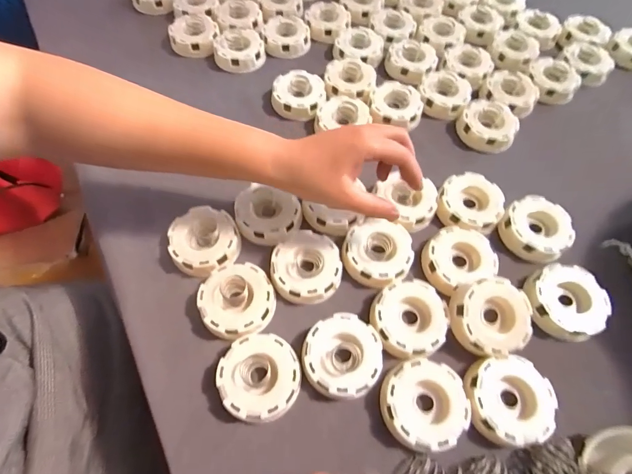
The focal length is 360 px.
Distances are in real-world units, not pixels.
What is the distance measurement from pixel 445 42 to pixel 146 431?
0.626 m

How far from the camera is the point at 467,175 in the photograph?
1.282 feet

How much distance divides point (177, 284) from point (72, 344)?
0.158m

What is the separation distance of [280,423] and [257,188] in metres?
0.216

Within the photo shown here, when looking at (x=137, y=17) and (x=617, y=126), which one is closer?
(x=137, y=17)

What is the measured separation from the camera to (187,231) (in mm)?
347

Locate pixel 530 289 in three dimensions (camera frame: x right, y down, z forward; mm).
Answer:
(199, 49, 337)

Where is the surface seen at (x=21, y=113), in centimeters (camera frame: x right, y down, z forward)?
(-20.0, -8.4, 24.6)

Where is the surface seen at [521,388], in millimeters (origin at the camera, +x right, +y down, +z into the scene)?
(167, 123, 294)

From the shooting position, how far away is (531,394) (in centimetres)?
28.9

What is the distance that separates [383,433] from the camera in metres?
0.291

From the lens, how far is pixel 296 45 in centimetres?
49.0

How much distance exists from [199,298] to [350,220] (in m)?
0.161

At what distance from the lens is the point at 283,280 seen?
0.327m

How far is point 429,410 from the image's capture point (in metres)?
0.289

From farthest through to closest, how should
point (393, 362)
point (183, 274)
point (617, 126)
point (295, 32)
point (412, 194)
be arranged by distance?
point (617, 126) → point (295, 32) → point (412, 194) → point (183, 274) → point (393, 362)

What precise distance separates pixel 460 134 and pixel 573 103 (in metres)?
0.377

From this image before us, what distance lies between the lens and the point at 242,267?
1.090 feet

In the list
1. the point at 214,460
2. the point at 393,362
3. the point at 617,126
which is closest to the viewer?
the point at 214,460

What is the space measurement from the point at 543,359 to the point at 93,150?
0.413 meters

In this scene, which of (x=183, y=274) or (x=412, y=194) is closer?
(x=183, y=274)

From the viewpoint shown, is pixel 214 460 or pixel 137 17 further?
pixel 137 17

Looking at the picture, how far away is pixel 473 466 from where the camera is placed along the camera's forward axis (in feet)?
0.915
